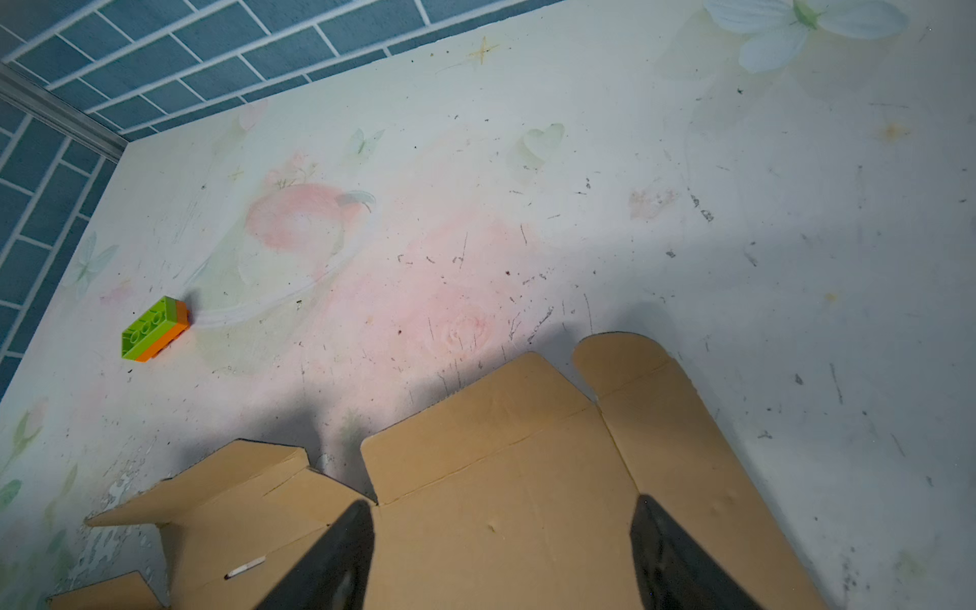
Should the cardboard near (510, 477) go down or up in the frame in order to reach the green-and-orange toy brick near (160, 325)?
up
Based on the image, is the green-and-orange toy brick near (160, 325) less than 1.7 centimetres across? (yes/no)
No
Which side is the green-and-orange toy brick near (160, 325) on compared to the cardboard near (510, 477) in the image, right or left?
left
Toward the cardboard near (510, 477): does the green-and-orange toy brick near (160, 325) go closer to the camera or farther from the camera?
closer
